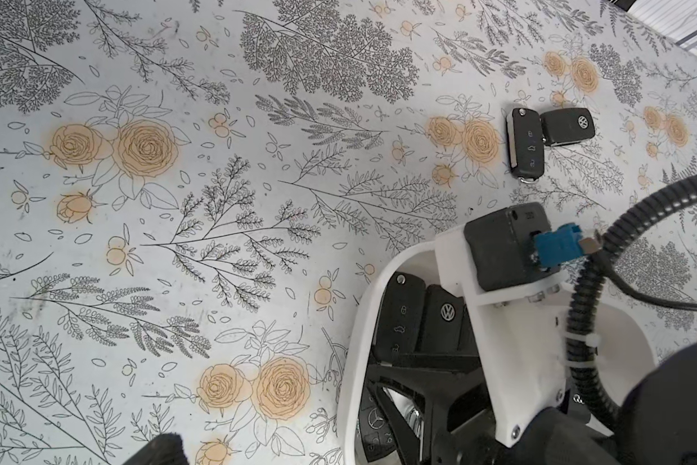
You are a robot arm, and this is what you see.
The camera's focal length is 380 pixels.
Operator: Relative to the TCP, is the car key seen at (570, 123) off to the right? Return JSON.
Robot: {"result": true}
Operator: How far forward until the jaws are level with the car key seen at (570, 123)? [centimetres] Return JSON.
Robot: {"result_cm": 32.4}
